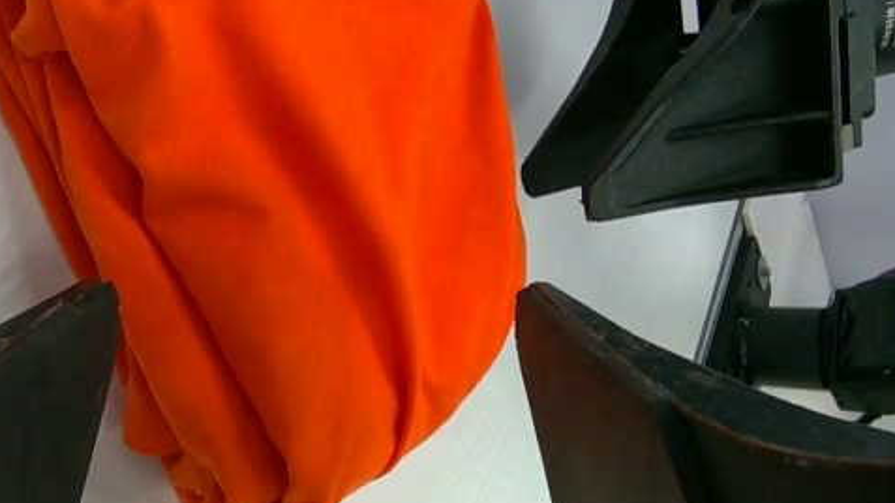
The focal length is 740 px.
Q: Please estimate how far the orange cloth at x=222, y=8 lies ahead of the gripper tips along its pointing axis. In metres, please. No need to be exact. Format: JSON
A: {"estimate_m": 0.06}
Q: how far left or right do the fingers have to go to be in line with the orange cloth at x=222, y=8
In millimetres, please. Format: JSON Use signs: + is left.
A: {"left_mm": 22}
